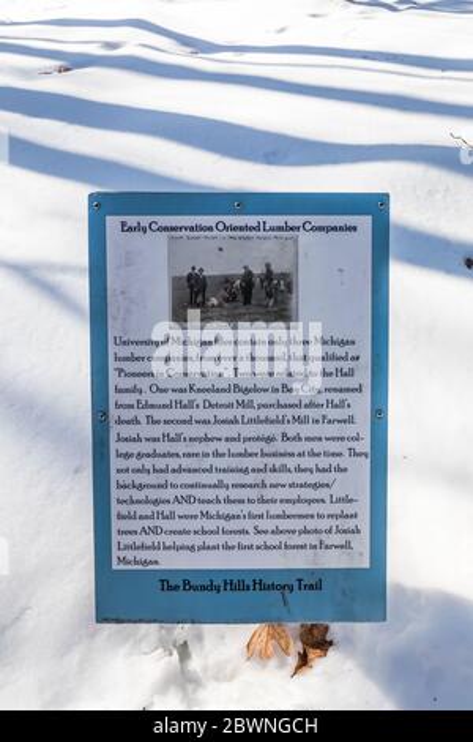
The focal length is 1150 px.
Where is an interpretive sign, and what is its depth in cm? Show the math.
Location: (238, 404)
Endpoints: (235, 196), (242, 619)
Apparent size = √((242 - 235)² + (619 - 196)²) = 423 px
Real size ≈ 42.0 cm
Depth = focal length · real size / apparent size = 1150 · 42.0 / 423 = 114.2 cm
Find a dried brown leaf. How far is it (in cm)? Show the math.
Location: (311, 646)
Endpoints: (292, 676), (322, 624)
Apparent size = √((322 - 292)² + (676 - 624)²) = 60 px
Real size ≈ 6.0 cm
Depth = focal length · real size / apparent size = 1150 · 6.0 / 60 = 115.0 cm
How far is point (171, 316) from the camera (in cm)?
113.7
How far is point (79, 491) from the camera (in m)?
1.17
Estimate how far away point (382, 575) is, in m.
1.16
